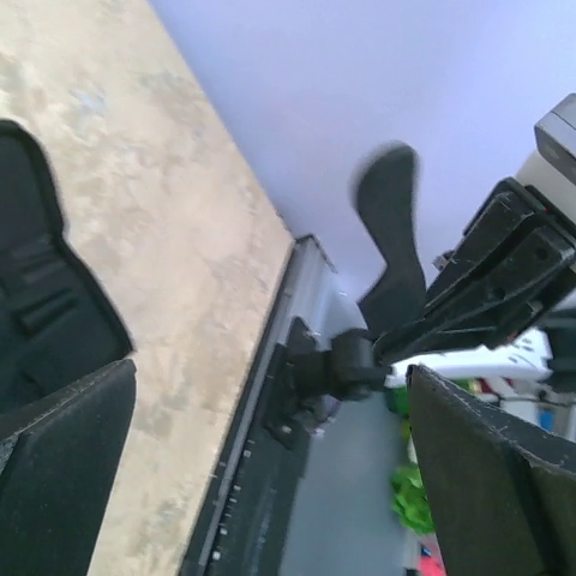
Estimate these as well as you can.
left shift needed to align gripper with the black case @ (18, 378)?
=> yes
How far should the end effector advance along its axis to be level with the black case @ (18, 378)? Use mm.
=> ~94 mm
